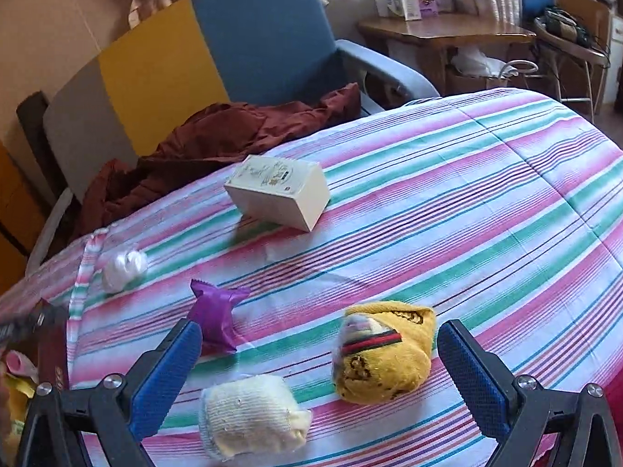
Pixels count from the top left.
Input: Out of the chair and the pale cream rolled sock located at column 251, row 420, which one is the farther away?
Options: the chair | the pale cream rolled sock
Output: the chair
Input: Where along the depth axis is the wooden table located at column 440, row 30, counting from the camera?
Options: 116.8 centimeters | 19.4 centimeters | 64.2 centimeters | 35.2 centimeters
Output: 64.2 centimeters
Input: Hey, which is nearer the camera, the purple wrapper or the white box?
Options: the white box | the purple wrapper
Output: the purple wrapper
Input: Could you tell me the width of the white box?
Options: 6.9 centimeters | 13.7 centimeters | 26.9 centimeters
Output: 6.9 centimeters
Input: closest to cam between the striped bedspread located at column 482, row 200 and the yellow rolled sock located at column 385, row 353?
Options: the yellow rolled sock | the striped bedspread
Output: the yellow rolled sock
